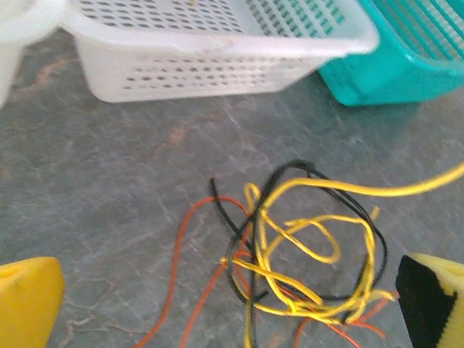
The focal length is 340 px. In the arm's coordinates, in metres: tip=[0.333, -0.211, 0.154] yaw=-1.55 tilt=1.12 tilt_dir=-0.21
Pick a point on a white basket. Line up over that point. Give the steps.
White basket: at (275, 13)
Spot straight below the gripper: (129, 333)
Error right in the image ~ 0.099 m
Error up in the image ~ 0.307 m
Image right, in the arm's axes = (cos(yaw), sin(yaw)) = (cos(-1.55), sin(-1.55)) = (0.021, -1.000)
Image up, in the arm's axes = (-sin(yaw), cos(yaw)) = (1.000, 0.021)
Move = error right * image right + error up * image up = 0.099 * (0.021, -1.000) + 0.307 * (1.000, 0.021) = (0.309, -0.093) m
Goal = tip + move = (0.333, -0.211) + (0.309, -0.093) = (0.642, -0.304) m
Length of the move = sqrt(0.309**2 + (-0.093)**2) = 0.323 m
Lined up already (within 0.02 m)? 0.323 >= 0.02, so no
